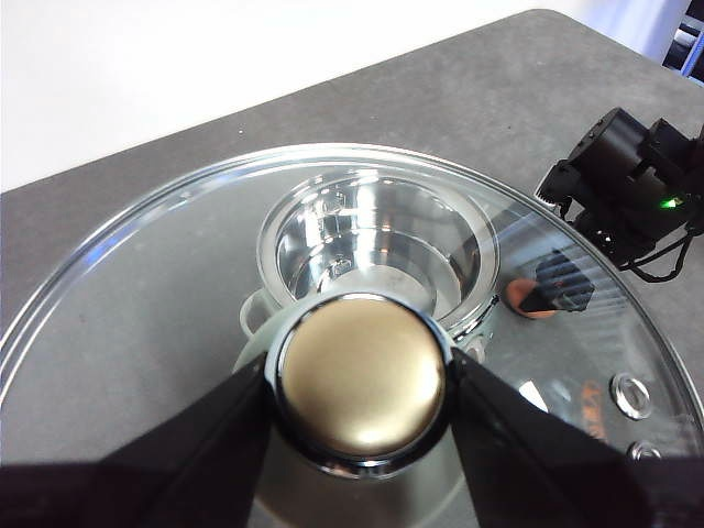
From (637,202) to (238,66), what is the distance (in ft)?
2.160

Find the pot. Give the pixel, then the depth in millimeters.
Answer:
(380, 249), 567 millimeters

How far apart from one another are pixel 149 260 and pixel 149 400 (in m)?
0.206

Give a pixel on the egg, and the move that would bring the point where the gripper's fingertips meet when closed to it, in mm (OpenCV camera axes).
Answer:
(518, 290), offset (180, 3, 435)

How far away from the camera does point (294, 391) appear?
0.103 metres

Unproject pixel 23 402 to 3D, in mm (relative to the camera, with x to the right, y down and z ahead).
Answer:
(-360, 147, 537)

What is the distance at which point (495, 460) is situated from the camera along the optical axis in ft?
0.306

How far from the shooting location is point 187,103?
0.824 metres

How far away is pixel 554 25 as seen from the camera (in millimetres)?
1059

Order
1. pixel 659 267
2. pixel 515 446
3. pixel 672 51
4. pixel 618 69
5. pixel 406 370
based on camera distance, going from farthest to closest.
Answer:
pixel 672 51 → pixel 618 69 → pixel 659 267 → pixel 406 370 → pixel 515 446

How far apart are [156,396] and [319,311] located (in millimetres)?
492

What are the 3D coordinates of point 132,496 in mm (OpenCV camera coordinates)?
(-28, 29, 63)

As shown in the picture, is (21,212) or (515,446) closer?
(515,446)

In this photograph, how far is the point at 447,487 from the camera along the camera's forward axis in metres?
0.128

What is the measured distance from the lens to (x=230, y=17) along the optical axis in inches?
30.22

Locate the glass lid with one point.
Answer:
[132,309]

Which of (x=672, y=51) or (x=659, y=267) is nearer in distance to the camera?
(x=659, y=267)

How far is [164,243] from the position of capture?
0.682 m

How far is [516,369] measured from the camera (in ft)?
1.812

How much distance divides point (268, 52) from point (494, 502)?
86.8 cm
